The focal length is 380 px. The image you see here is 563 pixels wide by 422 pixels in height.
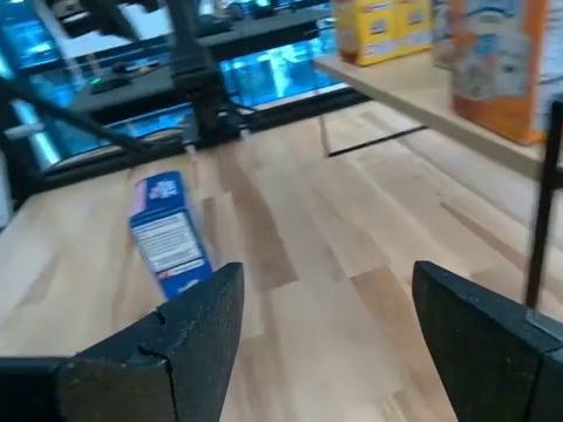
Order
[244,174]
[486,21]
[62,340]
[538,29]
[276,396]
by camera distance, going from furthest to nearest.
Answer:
[244,174] → [62,340] → [276,396] → [486,21] → [538,29]

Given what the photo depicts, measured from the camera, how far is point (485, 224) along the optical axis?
37.3cm

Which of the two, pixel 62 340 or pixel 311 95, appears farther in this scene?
pixel 311 95

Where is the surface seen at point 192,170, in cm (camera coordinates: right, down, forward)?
(-15.2, -7.0, 66.3)

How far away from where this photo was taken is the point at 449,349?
83 mm

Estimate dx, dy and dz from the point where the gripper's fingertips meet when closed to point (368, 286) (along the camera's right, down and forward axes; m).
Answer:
(0.063, 0.049, 0.229)

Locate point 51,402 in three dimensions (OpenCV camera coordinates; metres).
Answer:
(-0.022, 0.019, 0.037)

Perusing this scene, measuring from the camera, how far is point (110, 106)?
1.030 m

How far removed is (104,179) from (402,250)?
57.2cm

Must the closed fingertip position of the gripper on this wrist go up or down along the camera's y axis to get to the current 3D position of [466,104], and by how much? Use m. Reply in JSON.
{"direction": "up", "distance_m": 0.086}

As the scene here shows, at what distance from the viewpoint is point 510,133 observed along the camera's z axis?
201mm

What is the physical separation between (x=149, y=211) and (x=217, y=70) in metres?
0.479

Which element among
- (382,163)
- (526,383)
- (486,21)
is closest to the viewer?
(526,383)

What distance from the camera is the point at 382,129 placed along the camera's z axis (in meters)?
0.636

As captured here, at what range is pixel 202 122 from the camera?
28.91 inches

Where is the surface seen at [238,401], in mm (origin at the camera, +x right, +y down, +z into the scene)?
(-30, 136, 271)

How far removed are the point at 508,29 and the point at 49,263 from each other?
0.540 meters

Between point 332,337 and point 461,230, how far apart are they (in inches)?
6.98

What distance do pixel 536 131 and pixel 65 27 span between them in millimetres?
405

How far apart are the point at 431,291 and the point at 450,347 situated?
0.045ft

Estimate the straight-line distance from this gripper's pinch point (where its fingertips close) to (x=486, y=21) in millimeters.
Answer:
175

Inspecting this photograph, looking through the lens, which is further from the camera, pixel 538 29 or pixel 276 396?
pixel 276 396

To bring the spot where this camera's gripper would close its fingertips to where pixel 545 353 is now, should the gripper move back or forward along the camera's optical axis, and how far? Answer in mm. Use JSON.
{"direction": "back", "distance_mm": 53}

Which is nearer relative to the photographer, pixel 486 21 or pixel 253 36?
pixel 486 21

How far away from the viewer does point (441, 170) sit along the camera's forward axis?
1.583 ft

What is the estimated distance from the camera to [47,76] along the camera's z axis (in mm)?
3173

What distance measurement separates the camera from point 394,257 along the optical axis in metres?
0.362
